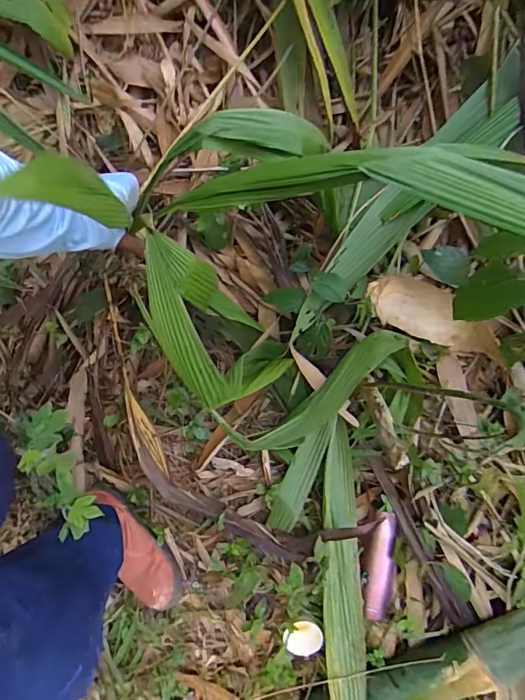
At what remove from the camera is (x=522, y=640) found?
2.633 ft

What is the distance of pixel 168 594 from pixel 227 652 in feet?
0.56

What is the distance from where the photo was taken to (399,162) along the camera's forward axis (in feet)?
1.21

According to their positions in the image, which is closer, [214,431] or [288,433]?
[288,433]

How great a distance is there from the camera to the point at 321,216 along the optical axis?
2.851 feet

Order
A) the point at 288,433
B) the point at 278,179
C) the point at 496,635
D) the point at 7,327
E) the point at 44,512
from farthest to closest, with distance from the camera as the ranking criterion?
the point at 44,512
the point at 7,327
the point at 496,635
the point at 288,433
the point at 278,179

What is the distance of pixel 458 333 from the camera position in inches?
33.75

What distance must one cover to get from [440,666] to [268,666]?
0.32 m

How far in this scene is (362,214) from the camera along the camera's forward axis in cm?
73.8

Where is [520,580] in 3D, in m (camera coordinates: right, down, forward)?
(0.498, 0.444, 0.871)

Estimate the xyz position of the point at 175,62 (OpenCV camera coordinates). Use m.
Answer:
(-0.157, -0.519, 0.814)

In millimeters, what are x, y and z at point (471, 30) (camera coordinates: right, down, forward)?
(379, -579, 817)

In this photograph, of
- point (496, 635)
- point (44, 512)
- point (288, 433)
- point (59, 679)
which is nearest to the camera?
point (59, 679)

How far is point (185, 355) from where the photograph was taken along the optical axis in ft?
1.76

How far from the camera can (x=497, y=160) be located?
0.37 metres

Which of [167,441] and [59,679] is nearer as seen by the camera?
[59,679]

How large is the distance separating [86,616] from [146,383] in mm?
443

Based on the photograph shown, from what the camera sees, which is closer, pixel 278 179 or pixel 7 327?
pixel 278 179

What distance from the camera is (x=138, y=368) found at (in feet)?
3.02

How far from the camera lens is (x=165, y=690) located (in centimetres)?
93.7

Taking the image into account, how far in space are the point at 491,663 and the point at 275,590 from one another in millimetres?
406

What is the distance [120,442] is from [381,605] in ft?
2.05

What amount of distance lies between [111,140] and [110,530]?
725 mm
